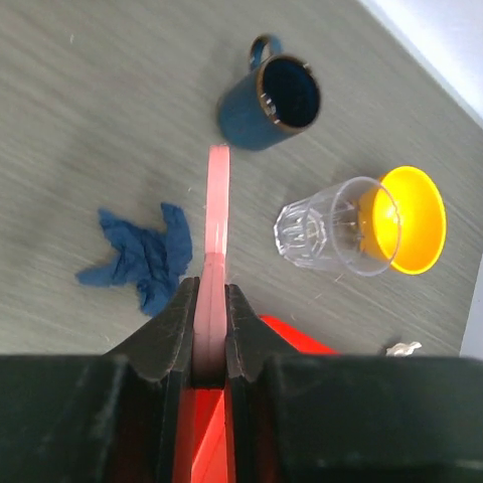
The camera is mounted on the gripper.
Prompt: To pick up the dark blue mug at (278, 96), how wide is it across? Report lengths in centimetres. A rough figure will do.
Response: 7

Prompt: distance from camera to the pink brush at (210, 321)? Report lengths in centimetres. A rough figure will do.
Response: 10

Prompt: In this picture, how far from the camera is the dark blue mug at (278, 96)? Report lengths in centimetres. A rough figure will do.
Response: 35

